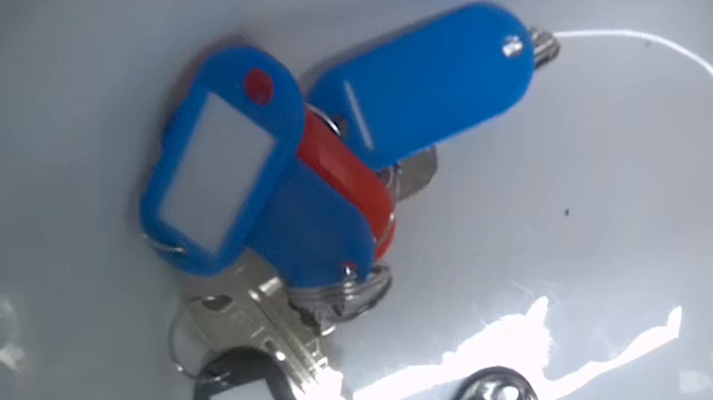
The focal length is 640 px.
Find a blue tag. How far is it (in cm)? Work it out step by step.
Pixel: (447, 76)
Opposite edges: (341, 125), (530, 36)
Apparent size = √((530 − 341)² + (125 − 36)²) = 209 px
True size ≈ 4.1 cm
Depth = focal length × true size ÷ apparent size = 640 × 4.1 ÷ 209 = 12.6 cm
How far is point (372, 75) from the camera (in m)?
0.125
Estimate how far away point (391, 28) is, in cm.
13.1
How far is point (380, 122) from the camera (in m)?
0.127
